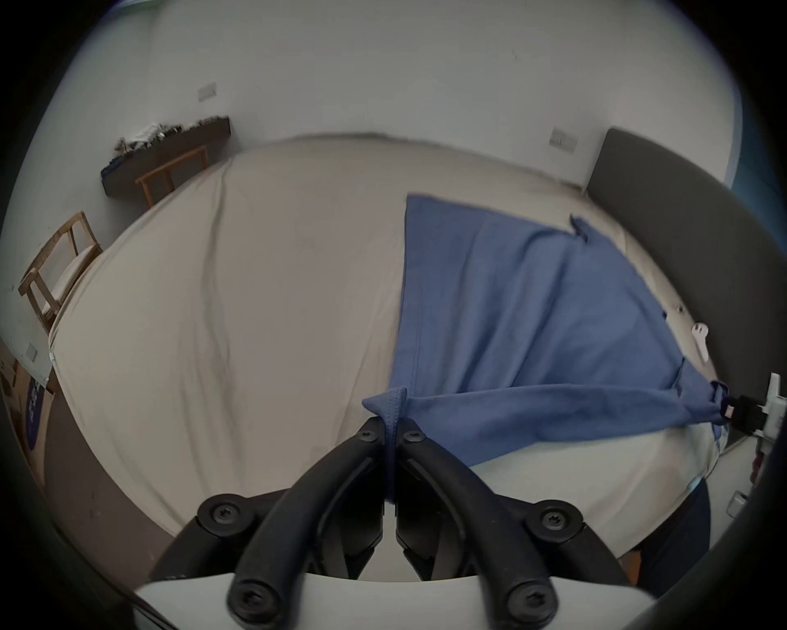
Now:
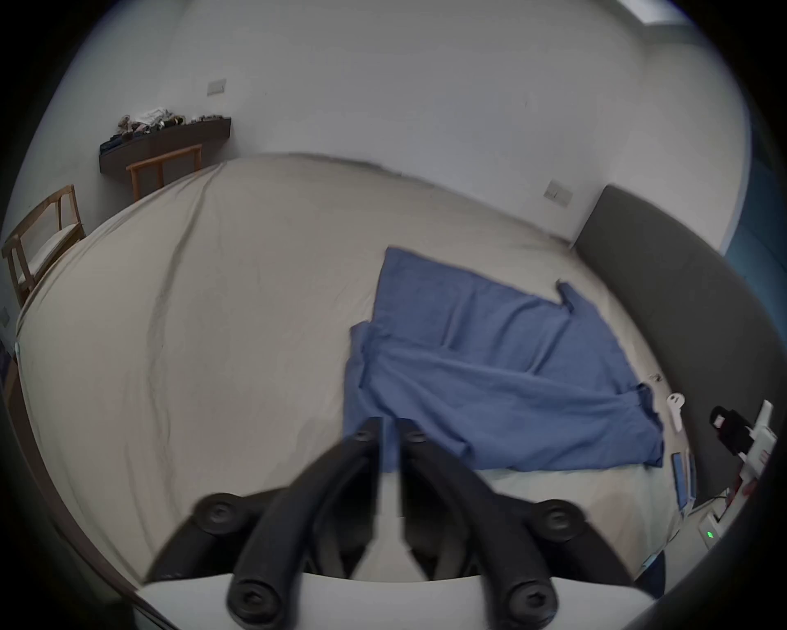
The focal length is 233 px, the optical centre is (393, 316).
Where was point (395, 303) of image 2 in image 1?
[423, 235]
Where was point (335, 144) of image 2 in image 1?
[337, 122]
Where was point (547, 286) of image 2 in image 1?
[561, 220]
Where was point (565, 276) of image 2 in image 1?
[577, 212]
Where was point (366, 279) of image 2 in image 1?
[394, 220]
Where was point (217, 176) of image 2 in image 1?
[230, 168]
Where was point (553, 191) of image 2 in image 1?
[558, 138]
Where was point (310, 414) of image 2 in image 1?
[364, 318]
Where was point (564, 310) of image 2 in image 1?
[579, 240]
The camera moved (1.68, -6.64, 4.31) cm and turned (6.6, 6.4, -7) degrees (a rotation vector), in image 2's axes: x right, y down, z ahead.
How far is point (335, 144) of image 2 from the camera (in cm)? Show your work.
Same point in image 1: (337, 122)
Lens distortion: too large to triangulate
Depth by eye ~ 100.7 cm
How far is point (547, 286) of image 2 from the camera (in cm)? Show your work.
Same point in image 1: (561, 220)
Lens distortion: too large to triangulate
Depth by eye ~ 54.8 cm
